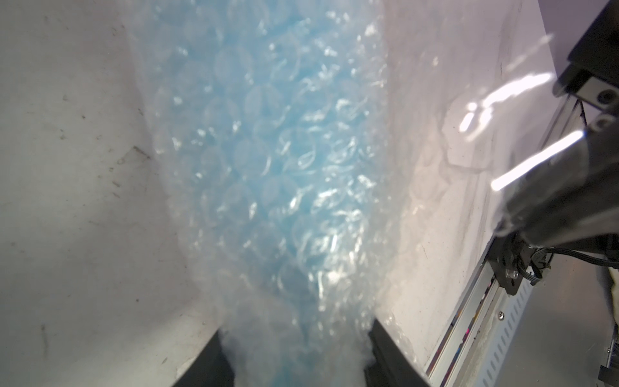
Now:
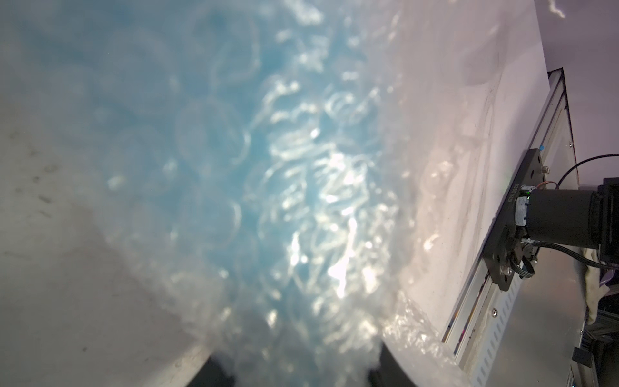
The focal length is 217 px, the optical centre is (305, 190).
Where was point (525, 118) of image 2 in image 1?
[533, 125]
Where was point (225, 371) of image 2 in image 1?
on the gripper
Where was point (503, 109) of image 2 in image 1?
[507, 116]
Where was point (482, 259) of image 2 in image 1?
[487, 262]
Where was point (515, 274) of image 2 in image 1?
[524, 279]
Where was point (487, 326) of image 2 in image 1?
[493, 329]
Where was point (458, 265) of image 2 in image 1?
[460, 265]
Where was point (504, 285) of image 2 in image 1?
[511, 289]
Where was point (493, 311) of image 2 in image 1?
[500, 314]
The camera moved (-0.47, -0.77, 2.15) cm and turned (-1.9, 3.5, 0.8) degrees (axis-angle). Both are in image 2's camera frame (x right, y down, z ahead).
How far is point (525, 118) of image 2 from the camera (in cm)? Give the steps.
Same point in image 1: (533, 125)
Lens distortion: small
Without the rotation = (533, 125) rotated by (1.9, -3.5, -0.8) degrees = (508, 118)
Parallax in x = 508 − 525 = -17 px
Pixels from centre = 508 − 305 = 203 px
Depth = (focal length × move right − pixels from centre × move ahead) / parallax = (217 × (-0.47) − 203 × 2.15) / (-17) = (-101.99 − 436.45) / (-17) = -538.44 / (-17) = 31.7 cm
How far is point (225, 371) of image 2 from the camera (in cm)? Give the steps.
Same point in image 1: it moves with the camera, so can't triangulate
Depth by eye ≈ 6.0 cm
